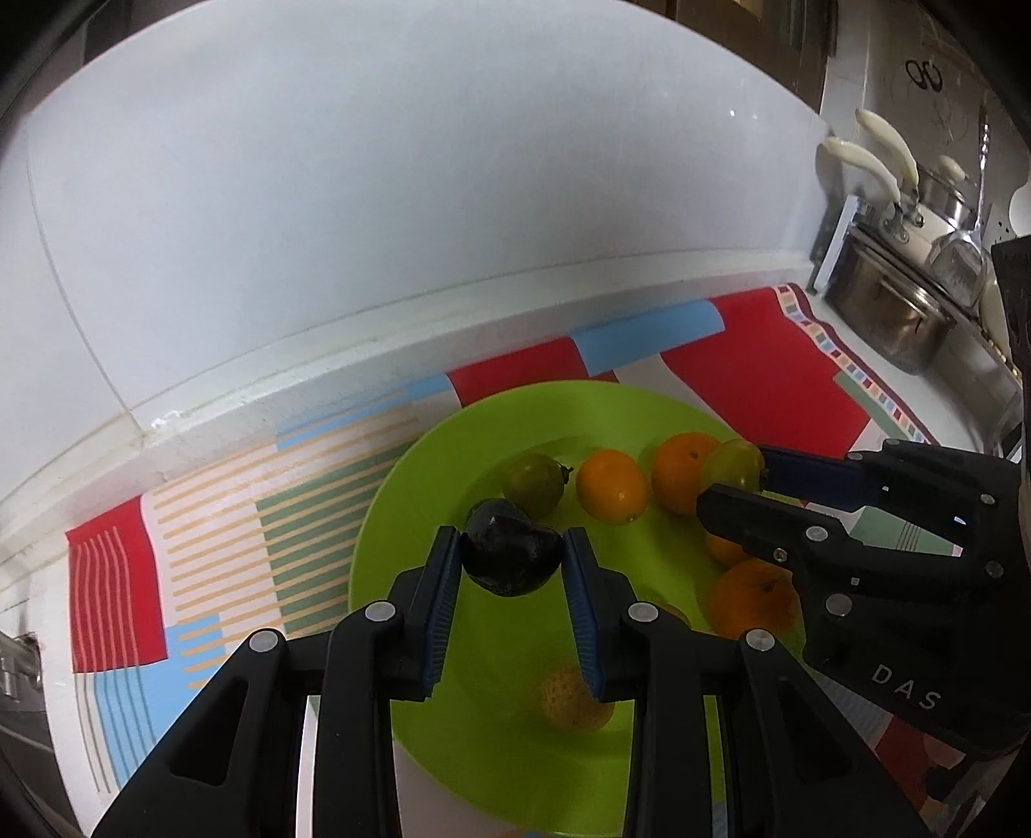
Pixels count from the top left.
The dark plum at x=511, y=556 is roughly 0.029 metres across.
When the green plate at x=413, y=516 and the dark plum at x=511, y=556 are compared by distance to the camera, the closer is the dark plum.
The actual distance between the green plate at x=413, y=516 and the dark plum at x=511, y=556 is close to 0.072 metres.
